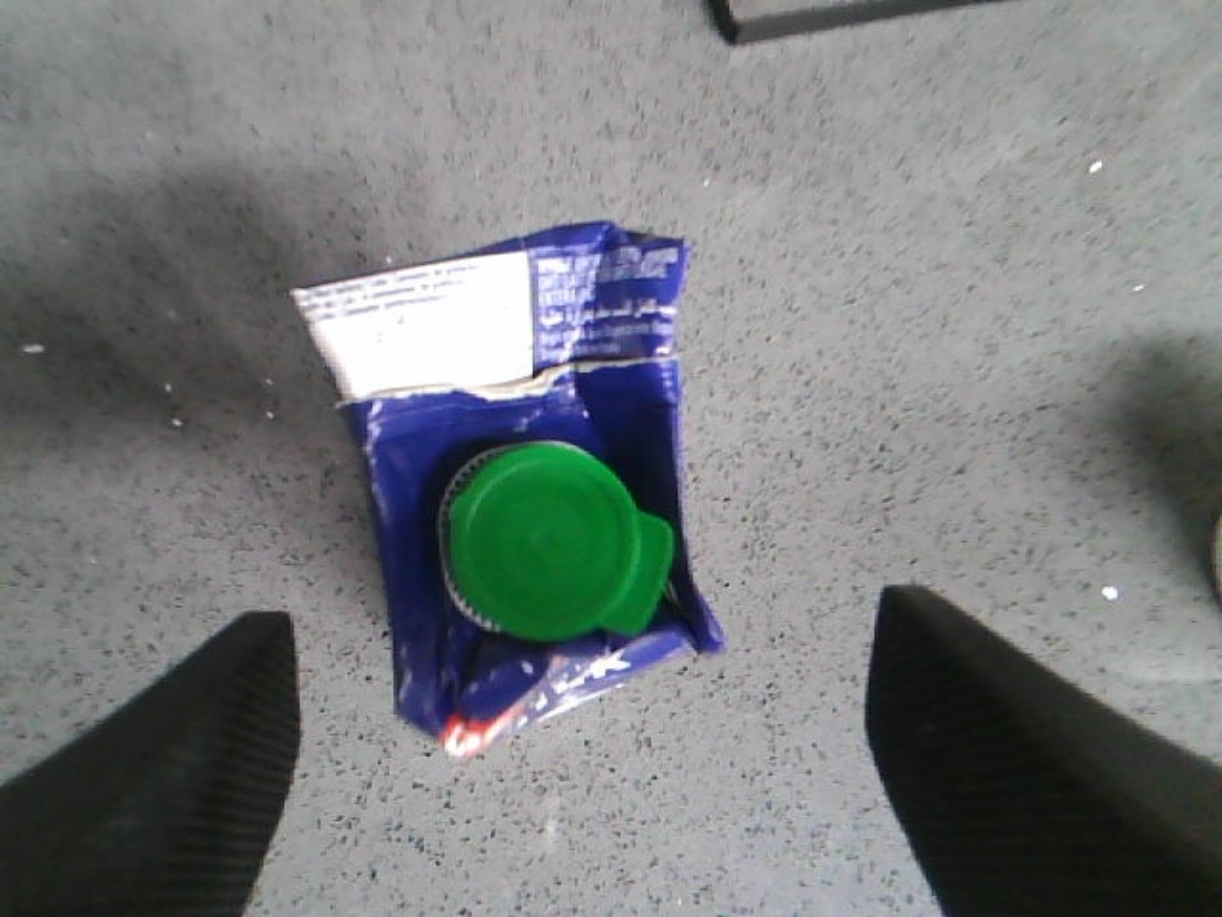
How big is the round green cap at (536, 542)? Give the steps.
Physical span ≈ 4.0 cm
Endpoints: (440, 542), (674, 542)
Span in the image = 674 - 440 = 234 px
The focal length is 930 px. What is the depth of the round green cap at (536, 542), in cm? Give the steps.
Distance = focal length * physical span / span in the image = 930 * 4.0 / 234 = 15.9 cm
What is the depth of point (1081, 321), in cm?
39.1
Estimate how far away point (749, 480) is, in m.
0.362
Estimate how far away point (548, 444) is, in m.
0.160
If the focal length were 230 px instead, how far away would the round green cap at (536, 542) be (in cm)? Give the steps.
Distance = focal length * physical span / span in the image = 230 * 4.0 / 234 = 3.9 cm
